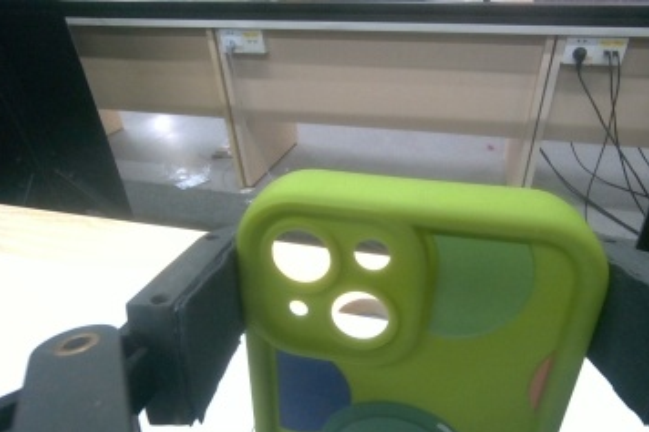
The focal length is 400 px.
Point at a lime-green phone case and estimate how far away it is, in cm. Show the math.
Position in the image: (442, 358)
Edge pixels: (245, 303), (600, 303)
Span in the image = 600 - 245 = 355 px
Real span ≈ 7.6 cm
Depth = focal length · real span / span in the image = 400 · 7.6 / 355 = 8.6 cm
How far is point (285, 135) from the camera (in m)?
2.042
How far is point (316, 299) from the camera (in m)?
0.087
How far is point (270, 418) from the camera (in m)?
0.099
